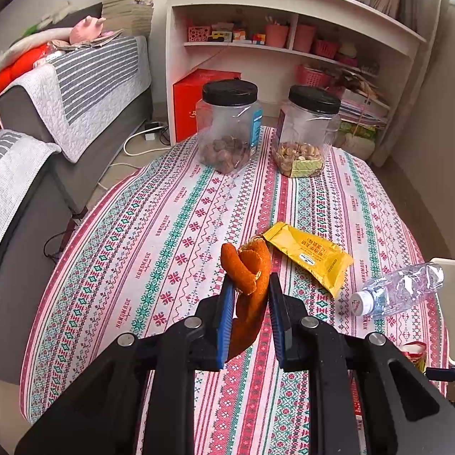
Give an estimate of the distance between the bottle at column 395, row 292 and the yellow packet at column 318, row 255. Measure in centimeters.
approx. 12.6 centimetres
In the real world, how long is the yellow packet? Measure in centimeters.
approx. 13.0 centimetres
